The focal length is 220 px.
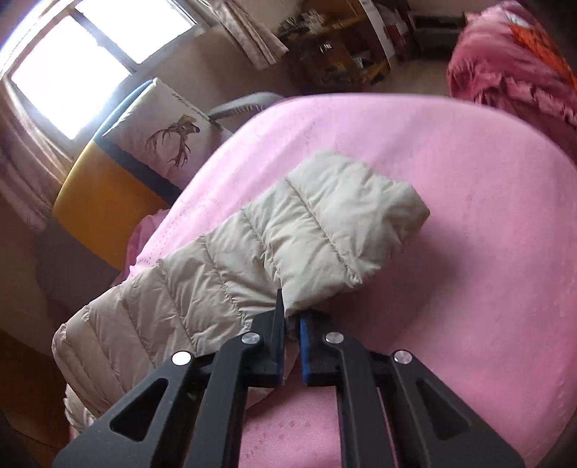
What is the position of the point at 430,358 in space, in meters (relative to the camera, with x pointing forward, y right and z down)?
(0.098, 0.082, 0.067)

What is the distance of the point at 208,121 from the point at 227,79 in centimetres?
56.8

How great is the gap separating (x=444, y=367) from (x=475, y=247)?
80 millimetres

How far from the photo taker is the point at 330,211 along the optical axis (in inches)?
4.57

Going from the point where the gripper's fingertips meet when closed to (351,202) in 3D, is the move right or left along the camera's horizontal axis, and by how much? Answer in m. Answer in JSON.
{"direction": "right", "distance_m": 0.031}

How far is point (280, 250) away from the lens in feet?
0.40

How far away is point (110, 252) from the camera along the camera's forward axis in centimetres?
77.6

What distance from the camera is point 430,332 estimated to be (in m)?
0.11

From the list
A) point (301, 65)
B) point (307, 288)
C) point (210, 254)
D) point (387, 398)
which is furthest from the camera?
point (301, 65)

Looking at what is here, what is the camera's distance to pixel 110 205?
733 millimetres

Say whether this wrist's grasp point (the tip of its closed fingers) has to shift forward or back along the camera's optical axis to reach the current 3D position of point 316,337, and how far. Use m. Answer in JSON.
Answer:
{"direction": "back", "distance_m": 0.047}

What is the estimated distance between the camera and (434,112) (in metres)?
0.18

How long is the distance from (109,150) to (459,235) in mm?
1095

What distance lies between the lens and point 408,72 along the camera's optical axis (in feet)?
4.06

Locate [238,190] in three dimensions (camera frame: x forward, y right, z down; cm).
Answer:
(25.3, -5.9, -6.2)

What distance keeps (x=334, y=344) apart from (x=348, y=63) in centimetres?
162.7

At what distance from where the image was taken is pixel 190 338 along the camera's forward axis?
5.44 inches

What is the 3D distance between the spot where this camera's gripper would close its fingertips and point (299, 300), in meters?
0.03

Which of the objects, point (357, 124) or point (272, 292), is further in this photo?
point (357, 124)

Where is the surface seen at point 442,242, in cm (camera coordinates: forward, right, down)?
(12.6, 10.3, -0.1)

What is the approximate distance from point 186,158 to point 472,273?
89.7 centimetres

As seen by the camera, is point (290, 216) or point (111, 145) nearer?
point (290, 216)

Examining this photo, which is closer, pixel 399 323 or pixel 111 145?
pixel 399 323

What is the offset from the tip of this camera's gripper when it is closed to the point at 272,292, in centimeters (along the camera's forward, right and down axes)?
(0.3, -1.1, -0.7)

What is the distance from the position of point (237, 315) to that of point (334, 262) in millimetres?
71

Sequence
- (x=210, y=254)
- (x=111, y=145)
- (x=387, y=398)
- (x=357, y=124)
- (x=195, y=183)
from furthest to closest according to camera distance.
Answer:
(x=111, y=145), (x=195, y=183), (x=357, y=124), (x=210, y=254), (x=387, y=398)

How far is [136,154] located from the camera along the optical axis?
69.0 cm
